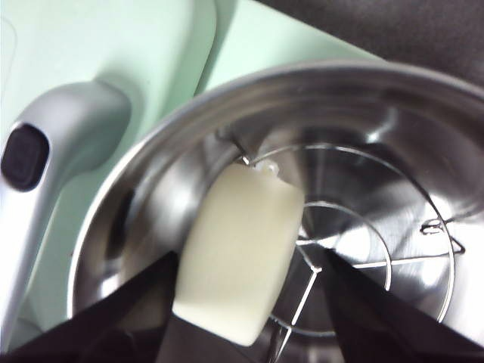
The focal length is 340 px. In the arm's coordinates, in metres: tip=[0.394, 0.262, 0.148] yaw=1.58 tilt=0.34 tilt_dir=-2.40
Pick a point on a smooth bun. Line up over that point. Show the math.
Smooth bun: at (242, 218)
Going straight down, the gripper lands at: (250, 262)
Error right in the picture ≈ 0.001 m
Error up in the picture ≈ 0.020 m
Picture right, in the arm's axes = (cos(yaw), sin(yaw)) = (cos(1.58), sin(1.58)) = (-0.009, 1.000)
Picture up, in the arm's axes = (-sin(yaw), cos(yaw)) = (-1.000, -0.009)
Move = error right × picture right + error up × picture up = 0.001 × (-0.009, 1.000) + 0.020 × (-1.000, -0.009) = (-0.020, 0.001) m
Goal = tip + move = (0.394, 0.262) + (-0.020, 0.001) = (0.374, 0.263) m
Distance to move = √((-0.020)² + 0.001²) = 0.02002 m
Lined up already (within 0.02 m)? 0.02002 ≥ 0.02, so no
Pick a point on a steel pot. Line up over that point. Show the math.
Steel pot: at (363, 76)
Going straight down, the gripper lands at: (250, 262)
Error right in the picture ≈ 0.033 m
Error up in the picture ≈ 0.060 m
Picture right, in the arm's axes = (cos(yaw), sin(yaw)) = (cos(1.58), sin(1.58)) = (-0.009, 1.000)
Picture up, in the arm's axes = (-sin(yaw), cos(yaw)) = (-1.000, -0.009)
Move = error right × picture right + error up × picture up = 0.033 × (-0.009, 1.000) + 0.060 × (-1.000, -0.009) = (-0.060, 0.032) m
Goal = tip + move = (0.394, 0.262) + (-0.060, 0.032) = (0.334, 0.294) m
Distance to move = √((-0.060)² + 0.032²) = 0.068 m
Lined up already (within 0.02 m)? 0.068 ≥ 0.02, so no
